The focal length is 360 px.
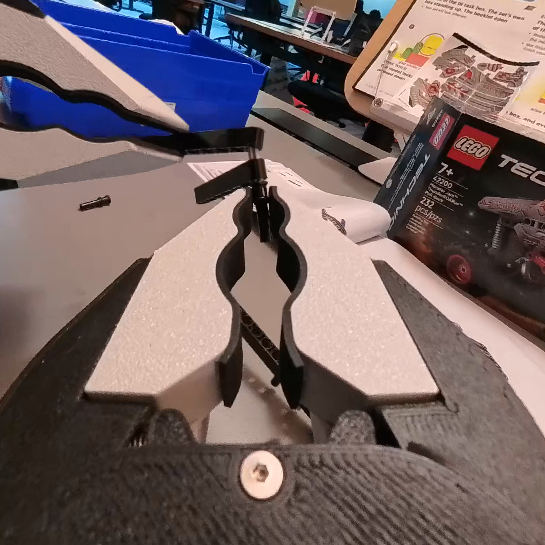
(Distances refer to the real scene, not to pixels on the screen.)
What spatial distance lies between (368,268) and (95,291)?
0.185m

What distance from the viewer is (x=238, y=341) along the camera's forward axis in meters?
0.077

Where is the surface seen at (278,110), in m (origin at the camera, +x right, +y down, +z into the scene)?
(0.011, -0.333, 0.694)

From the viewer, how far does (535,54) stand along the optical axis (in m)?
0.373

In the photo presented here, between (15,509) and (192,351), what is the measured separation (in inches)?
1.28

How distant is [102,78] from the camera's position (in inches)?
5.06

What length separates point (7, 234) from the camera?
234mm

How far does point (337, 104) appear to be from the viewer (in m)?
2.243

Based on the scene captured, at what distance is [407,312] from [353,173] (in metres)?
0.476

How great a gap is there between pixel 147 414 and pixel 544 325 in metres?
0.351

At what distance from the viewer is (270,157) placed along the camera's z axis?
47.9cm

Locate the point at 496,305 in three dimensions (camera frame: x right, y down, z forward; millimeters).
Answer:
(197, 25, 334)

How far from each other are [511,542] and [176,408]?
5.1 centimetres

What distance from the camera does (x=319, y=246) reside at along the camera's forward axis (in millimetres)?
99

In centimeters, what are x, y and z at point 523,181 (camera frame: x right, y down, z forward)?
(19.9, -7.5, 28.6)

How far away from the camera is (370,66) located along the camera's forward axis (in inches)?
17.91

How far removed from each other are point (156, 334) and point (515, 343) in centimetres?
31.6

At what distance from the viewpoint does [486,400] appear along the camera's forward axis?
0.222 ft
